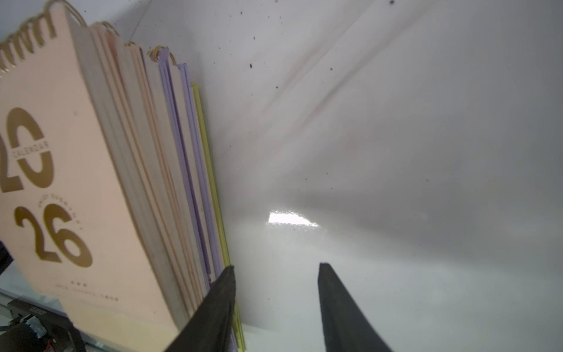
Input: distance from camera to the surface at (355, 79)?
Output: I'd say 10.2 centimeters.
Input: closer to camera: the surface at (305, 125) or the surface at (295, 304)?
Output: That would be the surface at (305, 125).
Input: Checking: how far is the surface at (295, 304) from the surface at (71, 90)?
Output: Estimated: 16.9 centimeters.
